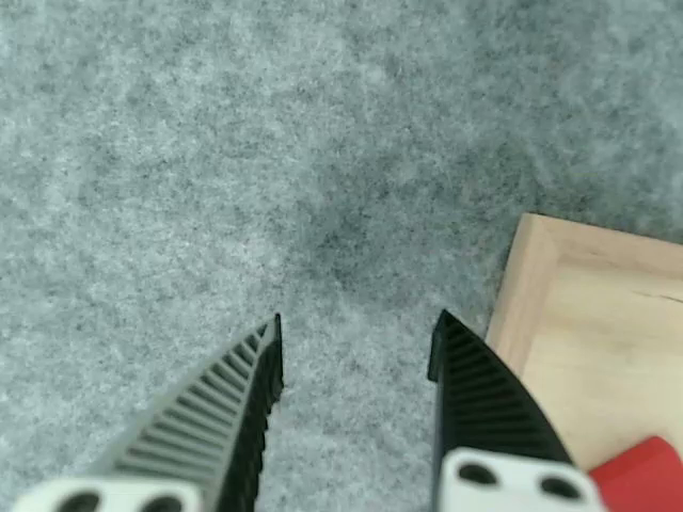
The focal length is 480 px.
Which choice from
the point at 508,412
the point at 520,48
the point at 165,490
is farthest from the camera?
the point at 520,48

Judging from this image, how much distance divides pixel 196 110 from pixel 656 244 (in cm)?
12.4

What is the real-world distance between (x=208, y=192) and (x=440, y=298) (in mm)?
71

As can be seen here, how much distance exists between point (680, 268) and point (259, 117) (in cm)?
11.7

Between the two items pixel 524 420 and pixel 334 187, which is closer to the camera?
pixel 524 420

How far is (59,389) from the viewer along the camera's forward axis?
0.142m

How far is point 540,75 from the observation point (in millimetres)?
126

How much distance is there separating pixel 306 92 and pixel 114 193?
57 millimetres

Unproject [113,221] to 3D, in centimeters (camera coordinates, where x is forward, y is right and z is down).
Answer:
(13.1, -5.8, -0.8)

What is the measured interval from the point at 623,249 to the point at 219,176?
10.8 centimetres

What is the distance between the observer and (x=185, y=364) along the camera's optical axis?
5.53 inches

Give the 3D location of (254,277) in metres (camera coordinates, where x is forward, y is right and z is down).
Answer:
(0.135, -0.021, 0.008)

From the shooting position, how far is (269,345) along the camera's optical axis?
10.8cm

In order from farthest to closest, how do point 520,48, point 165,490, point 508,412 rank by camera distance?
point 520,48
point 508,412
point 165,490

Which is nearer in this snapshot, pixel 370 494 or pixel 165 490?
pixel 165 490

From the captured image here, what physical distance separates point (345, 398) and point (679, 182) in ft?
0.365

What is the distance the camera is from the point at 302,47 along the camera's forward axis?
0.405 ft

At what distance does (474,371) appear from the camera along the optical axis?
10.0 cm

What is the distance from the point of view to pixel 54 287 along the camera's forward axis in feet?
0.444

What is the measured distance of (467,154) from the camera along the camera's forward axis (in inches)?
5.12

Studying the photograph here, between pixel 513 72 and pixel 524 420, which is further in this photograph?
pixel 513 72

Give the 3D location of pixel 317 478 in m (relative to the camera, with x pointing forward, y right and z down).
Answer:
(0.150, -0.004, 0.070)

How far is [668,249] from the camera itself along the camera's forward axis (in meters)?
0.126
